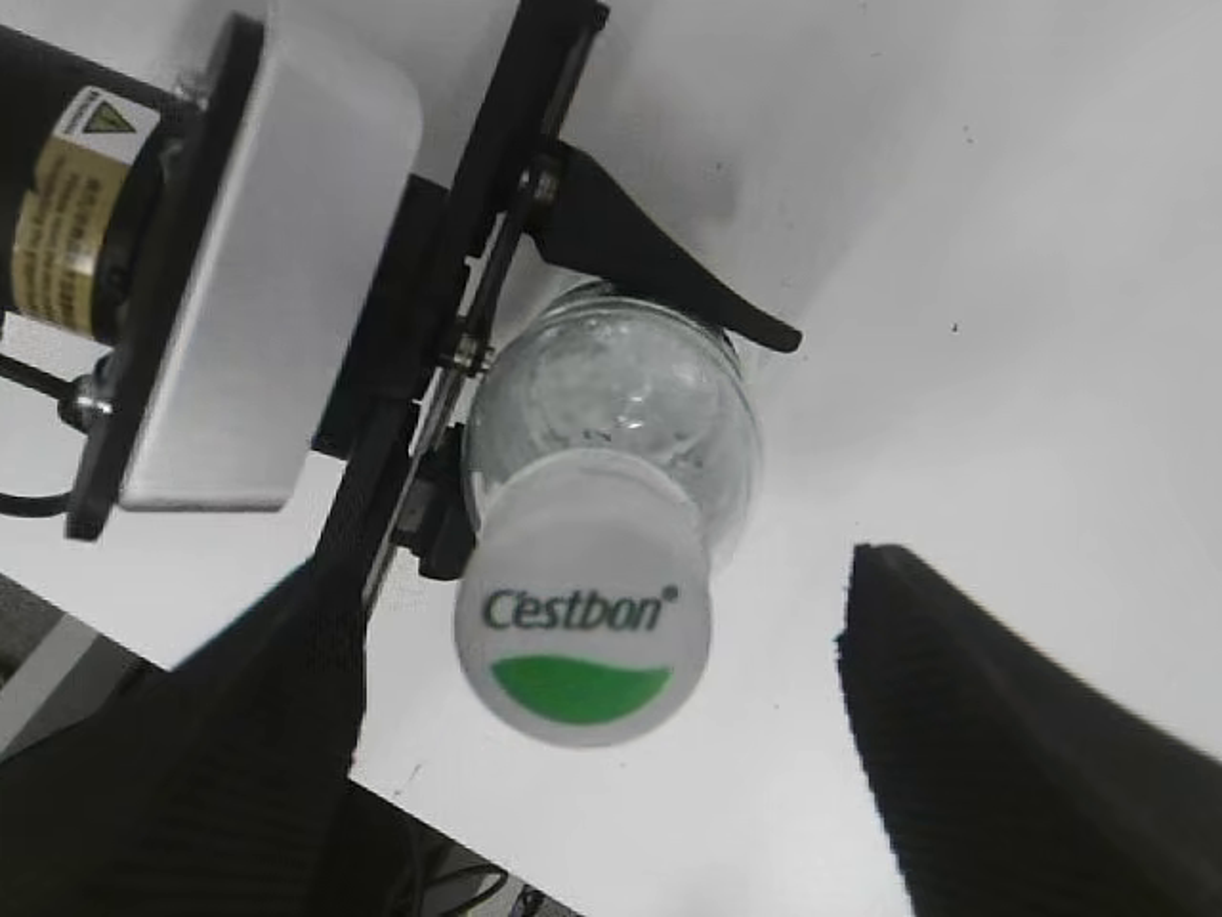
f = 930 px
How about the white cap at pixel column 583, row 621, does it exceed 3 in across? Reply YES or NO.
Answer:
NO
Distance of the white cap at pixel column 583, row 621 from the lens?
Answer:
11.2 cm
